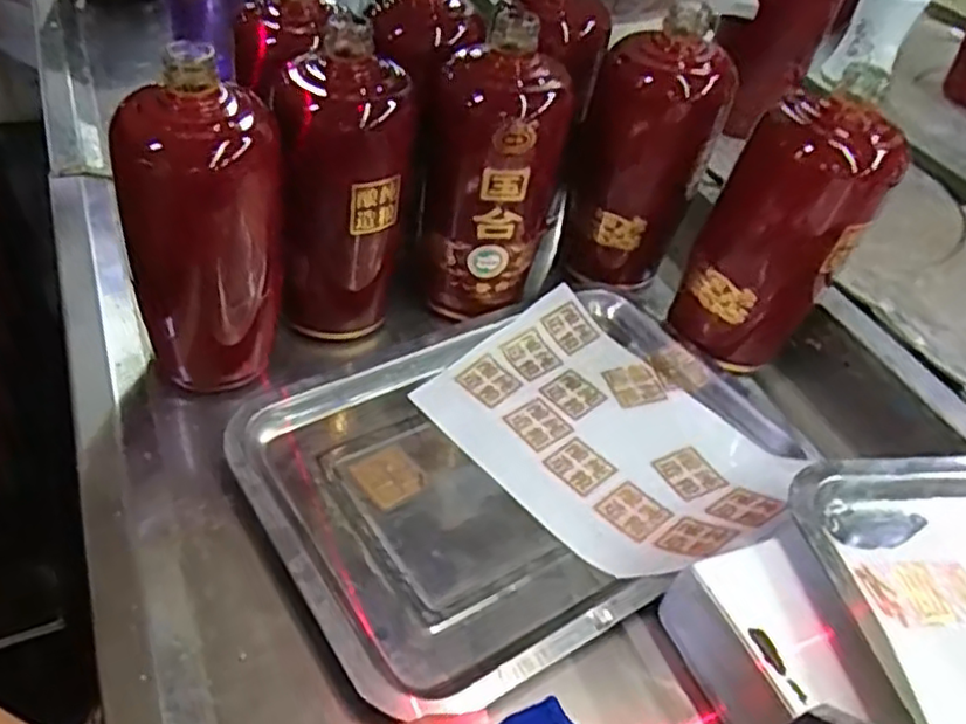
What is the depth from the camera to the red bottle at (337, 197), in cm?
46.4
